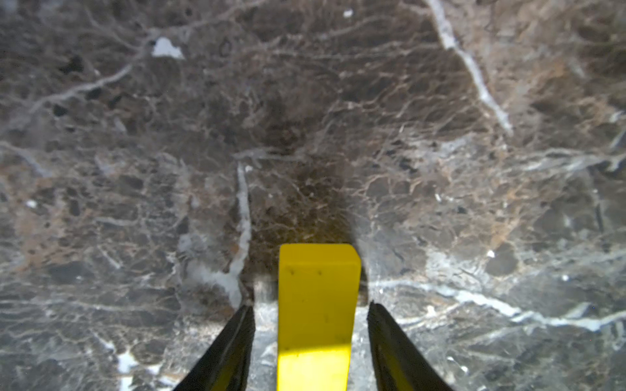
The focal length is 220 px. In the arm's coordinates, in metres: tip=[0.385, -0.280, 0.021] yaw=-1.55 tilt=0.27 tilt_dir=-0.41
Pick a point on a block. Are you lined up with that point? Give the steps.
Block: pixel (318, 305)
Where the gripper would land: (308, 314)
Gap right in the picture ≈ 0.002 m
Gap up in the picture ≈ 0.014 m
Picture right, in the arm's axes = (cos(yaw), sin(yaw)) = (cos(-1.55), sin(-1.55)) = (0.021, -1.000)
Picture up, in the arm's axes = (-sin(yaw), cos(yaw)) = (1.000, 0.021)
Move = gap right * picture right + gap up * picture up = 0.002 * (0.021, -1.000) + 0.014 * (1.000, 0.021) = (0.014, -0.002) m
Target = tip + move = (0.385, -0.280) + (0.014, -0.002) = (0.399, -0.282) m
Length of the move = sqrt(0.014^2 + (-0.002)^2) = 0.014 m
Lined up (within 0.02 m)? 0.014 < 0.02, so yes
